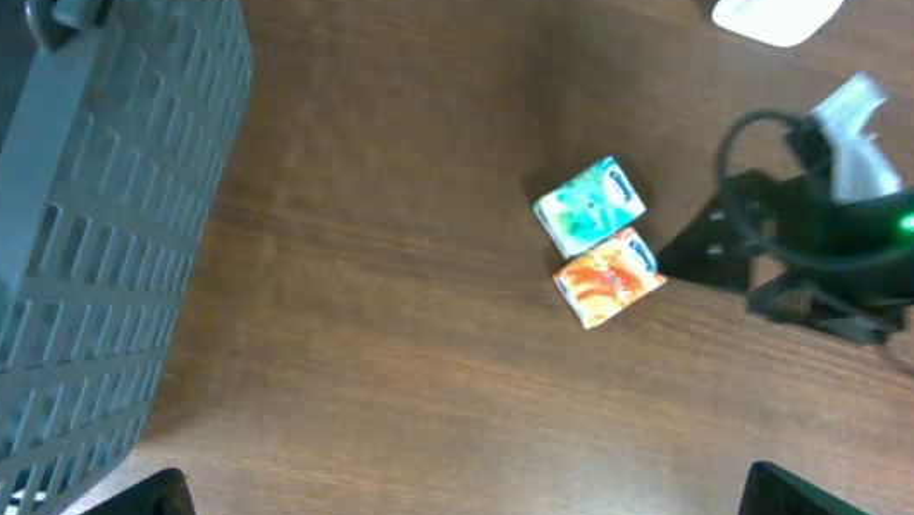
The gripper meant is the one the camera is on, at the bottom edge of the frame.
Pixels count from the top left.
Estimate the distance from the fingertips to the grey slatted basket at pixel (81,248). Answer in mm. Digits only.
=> 228
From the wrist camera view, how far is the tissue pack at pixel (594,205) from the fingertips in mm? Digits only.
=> 386
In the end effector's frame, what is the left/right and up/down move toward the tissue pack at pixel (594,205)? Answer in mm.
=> right: 98, then down: 59
